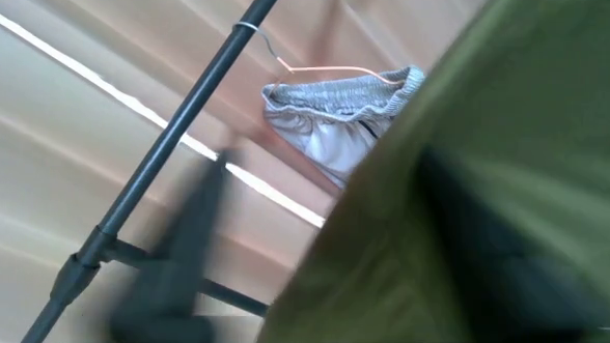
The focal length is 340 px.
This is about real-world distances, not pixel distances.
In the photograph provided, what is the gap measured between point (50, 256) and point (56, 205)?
7.0cm

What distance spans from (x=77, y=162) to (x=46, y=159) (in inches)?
1.35

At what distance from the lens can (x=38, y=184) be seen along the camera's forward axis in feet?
1.40

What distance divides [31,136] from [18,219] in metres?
0.11

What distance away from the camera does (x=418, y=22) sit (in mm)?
710

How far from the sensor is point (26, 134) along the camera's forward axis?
40.8 centimetres

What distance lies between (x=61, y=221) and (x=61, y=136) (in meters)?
0.12

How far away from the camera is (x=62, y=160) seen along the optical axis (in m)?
0.43

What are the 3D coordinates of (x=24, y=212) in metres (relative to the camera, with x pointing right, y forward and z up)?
(-0.364, 0.424, -0.054)

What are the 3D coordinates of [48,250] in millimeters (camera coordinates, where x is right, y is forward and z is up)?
(-346, 441, -106)

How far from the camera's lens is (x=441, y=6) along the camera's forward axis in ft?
2.40

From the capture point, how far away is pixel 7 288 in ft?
1.39

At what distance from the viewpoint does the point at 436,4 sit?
0.72 metres

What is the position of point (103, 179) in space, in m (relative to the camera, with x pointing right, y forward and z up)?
(-0.284, 0.466, -0.012)

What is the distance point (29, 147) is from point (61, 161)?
0.04 meters

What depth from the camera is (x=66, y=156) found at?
436 mm

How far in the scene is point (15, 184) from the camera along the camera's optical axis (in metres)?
0.41

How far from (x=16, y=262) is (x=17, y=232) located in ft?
0.13
